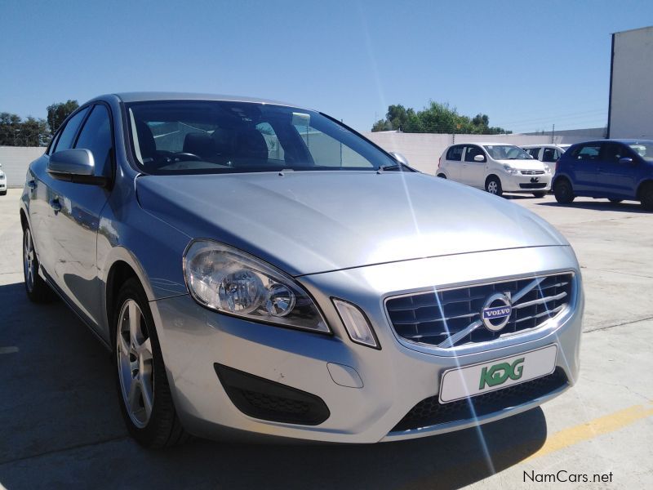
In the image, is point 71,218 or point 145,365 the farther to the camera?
point 71,218

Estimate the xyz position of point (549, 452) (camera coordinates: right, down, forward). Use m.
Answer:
(0.89, 0.83, 2.39)

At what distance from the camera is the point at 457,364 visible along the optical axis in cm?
190

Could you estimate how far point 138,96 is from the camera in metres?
3.33

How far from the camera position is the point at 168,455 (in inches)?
92.0

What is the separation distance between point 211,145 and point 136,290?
1078mm

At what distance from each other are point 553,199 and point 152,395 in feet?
51.6

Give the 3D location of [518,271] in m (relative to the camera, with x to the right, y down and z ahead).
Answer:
(0.68, 0.09, 2.11)

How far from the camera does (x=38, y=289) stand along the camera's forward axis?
15.0 feet

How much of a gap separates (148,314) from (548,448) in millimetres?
1671

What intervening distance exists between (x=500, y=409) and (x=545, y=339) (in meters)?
0.30

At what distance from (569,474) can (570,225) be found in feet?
27.8

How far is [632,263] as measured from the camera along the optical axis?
6445mm

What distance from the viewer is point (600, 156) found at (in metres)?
13.3

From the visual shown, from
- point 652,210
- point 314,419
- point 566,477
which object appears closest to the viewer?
point 314,419

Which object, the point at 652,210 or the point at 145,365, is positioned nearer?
the point at 145,365

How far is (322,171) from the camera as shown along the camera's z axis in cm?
307

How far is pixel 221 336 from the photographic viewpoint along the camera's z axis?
1.87 metres

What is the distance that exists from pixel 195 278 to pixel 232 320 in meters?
0.22

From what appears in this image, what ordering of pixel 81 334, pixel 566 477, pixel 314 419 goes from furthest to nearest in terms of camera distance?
pixel 81 334 > pixel 566 477 > pixel 314 419

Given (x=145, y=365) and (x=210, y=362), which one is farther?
(x=145, y=365)

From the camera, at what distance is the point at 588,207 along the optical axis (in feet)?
44.5

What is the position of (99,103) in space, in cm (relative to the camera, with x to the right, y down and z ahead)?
(-136, -85, 356)
